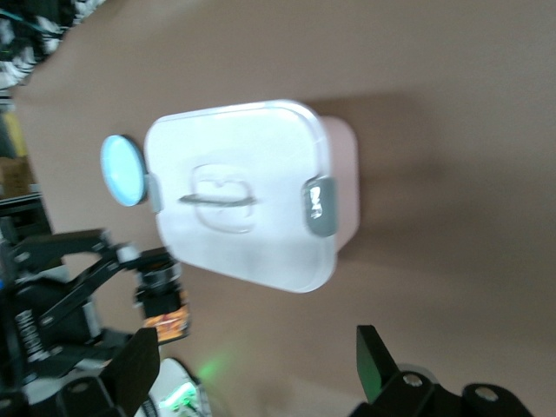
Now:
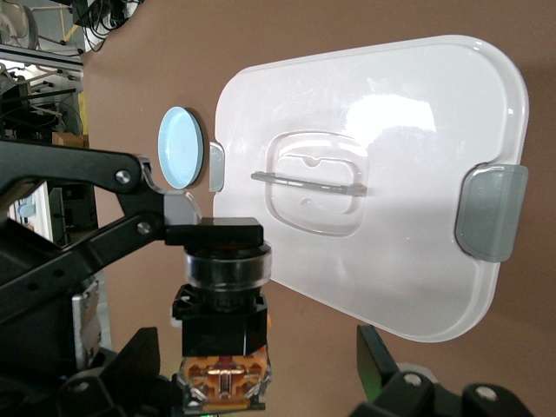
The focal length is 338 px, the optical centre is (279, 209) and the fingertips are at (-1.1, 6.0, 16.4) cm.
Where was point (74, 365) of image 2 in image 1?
[90, 335]
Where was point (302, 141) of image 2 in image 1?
[210, 170]
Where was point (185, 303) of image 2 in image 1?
[142, 294]
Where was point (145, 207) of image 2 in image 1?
[110, 256]
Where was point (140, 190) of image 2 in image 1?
[104, 251]
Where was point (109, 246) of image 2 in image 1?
[97, 279]
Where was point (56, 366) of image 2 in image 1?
[84, 337]
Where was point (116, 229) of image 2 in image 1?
[100, 270]
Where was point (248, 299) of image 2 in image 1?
[170, 286]
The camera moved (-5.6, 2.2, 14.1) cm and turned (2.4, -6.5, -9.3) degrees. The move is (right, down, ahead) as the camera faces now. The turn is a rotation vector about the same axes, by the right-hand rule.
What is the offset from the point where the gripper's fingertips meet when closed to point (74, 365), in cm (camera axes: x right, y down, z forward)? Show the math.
Match in image 1: (90, 335)
Lens distortion: small
Corrected for the turn = (90, 335) rotated by (-2.4, 6.5, 9.3) degrees = (117, 316)
Shift in y = 316 - 365 = -49 px
Pixels from centre = 316 - 209 = 107 px
Depth = (focal length * move down - pixels from centre * move ahead) / shift = (338 * 2.2 - 107 * 14.1) / (-49) = (743.6 - 1508.7) / (-49) = -765.1 / (-49) = 15.6 cm
Right of the camera: about -9.6 cm
Down from the camera: about 7.3 cm
Offset = (right, down, depth) - fingertips = (-9.6, 7.3, 15.6) - (-1.1, 6.0, 16.4) = (-8.5, 1.3, -0.8) cm
Between the fingers? no
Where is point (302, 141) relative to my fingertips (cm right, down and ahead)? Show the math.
Match in image 1: (210, 170)
Lens distortion: small
Corrected for the turn = (210, 170) rotated by (-2.4, 6.5, 9.3) degrees = (255, 177)
Shift in x = 255 - 302 = -47 px
Pixels from centre = 255 - 279 = -24 px
Depth = (focal length * move right - pixels from centre * move ahead) / shift = (338 * (-5.6) - (-24) * 14.1) / (-47) = (-1892.8 - (-338.4)) / (-47) = -1554.4 / (-47) = 33.1 cm
Right of the camera = (x - centre x) * depth / focal length = (302 - 279) * 33.1 / 338 = 2.3 cm
Down from the camera = (y - centre y) * depth / focal length = (141 - 209) * 33.1 / 338 = -6.7 cm
Offset = (right, down, depth) - fingertips = (2.3, -6.7, 33.1) - (-1.1, 6.0, 16.4) = (3.4, -12.7, 16.7) cm
Between the fingers? no
